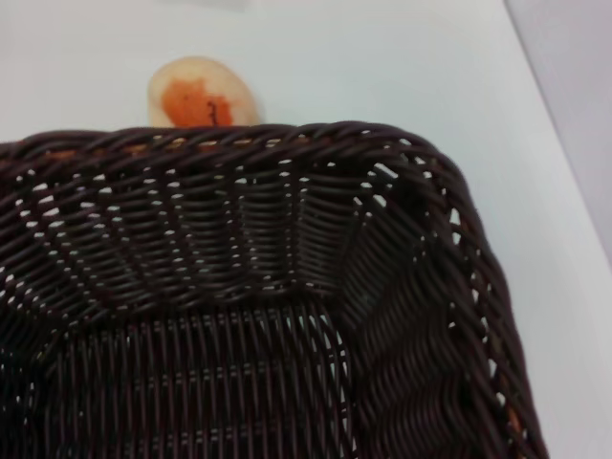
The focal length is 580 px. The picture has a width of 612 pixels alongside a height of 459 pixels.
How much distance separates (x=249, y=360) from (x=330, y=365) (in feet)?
0.138

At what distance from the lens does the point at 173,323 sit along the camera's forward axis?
301mm

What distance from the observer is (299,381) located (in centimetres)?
29.5

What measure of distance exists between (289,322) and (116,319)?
89 millimetres

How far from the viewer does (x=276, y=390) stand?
29.3cm

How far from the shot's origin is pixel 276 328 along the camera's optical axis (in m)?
0.306

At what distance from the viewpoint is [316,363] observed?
30.0 centimetres

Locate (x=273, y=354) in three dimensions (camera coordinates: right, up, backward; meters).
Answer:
(-0.020, -0.064, -0.300)

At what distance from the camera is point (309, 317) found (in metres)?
0.309

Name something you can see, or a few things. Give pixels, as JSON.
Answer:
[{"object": "pastry", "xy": [200, 93]}, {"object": "basket", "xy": [238, 140]}]

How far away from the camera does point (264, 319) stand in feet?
1.008

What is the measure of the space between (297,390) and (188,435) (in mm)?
56

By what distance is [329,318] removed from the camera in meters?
0.309

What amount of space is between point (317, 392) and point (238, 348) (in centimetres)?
4.6

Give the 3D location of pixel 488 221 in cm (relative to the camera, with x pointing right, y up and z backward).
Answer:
(10.1, 0.5, -33.5)
